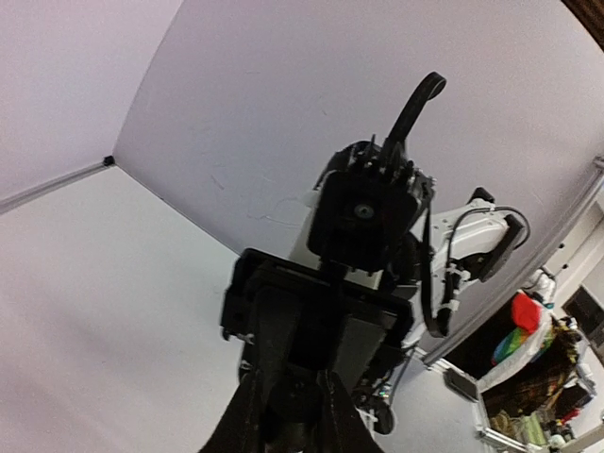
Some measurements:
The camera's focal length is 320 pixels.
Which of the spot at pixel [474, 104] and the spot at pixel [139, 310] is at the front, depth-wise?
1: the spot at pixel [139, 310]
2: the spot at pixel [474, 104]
1

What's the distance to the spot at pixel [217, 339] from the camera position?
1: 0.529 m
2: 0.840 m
1

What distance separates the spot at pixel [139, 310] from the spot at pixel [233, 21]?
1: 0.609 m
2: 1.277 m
1

